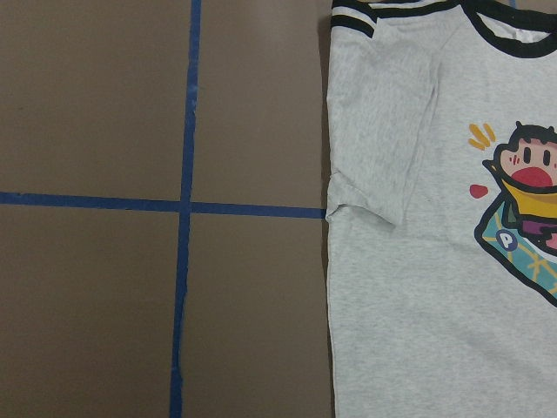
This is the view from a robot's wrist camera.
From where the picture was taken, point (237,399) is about 0.337 m away.
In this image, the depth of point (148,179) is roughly 0.359 m.
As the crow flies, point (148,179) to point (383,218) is 0.226 m.
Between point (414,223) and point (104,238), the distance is 0.293 m.
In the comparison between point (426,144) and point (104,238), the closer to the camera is point (104,238).
